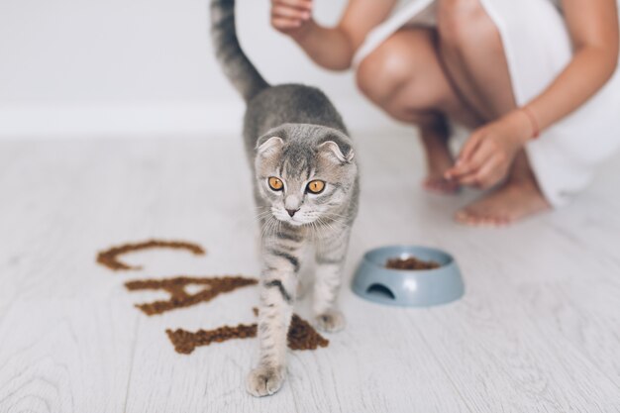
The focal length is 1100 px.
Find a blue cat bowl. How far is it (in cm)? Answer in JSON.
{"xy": [408, 279], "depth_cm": 157.6}
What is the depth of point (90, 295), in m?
1.600
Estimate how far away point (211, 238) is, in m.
1.848
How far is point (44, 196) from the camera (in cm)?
207.5
